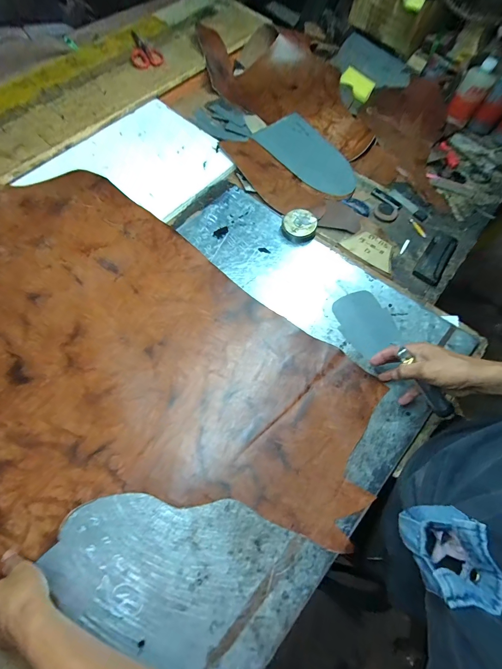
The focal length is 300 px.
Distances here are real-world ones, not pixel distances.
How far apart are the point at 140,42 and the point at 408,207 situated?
2.882ft

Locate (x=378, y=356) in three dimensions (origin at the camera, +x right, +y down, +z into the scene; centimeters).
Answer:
(21.0, 3.7, 49.7)

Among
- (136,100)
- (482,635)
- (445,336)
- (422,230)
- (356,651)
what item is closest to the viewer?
(482,635)

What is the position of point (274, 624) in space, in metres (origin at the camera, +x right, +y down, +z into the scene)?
(0.031, 0.392, 0.408)

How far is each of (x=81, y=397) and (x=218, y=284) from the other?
326 millimetres

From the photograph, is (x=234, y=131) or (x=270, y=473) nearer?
(x=270, y=473)

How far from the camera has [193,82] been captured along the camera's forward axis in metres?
0.880

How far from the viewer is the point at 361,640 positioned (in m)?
1.133

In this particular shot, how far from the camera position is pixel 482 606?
0.715 feet

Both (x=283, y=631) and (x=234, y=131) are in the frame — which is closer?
(x=283, y=631)

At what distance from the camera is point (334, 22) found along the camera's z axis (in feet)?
3.458

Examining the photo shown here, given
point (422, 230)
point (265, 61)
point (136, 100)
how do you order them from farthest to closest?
point (265, 61) > point (136, 100) > point (422, 230)

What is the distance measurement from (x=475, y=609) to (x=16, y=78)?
1.304 m

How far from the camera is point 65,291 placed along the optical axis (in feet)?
1.980

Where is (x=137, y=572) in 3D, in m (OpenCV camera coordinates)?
(-0.162, 0.340, 0.431)

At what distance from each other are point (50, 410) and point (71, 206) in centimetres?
44.8

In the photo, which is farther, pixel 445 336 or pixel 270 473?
pixel 445 336

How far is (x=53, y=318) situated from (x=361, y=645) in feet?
5.023

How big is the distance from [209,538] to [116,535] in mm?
137

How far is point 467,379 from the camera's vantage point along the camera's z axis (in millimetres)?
397

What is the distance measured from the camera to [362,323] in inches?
23.40

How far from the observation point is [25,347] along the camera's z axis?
0.564 m

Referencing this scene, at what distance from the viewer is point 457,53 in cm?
90.6
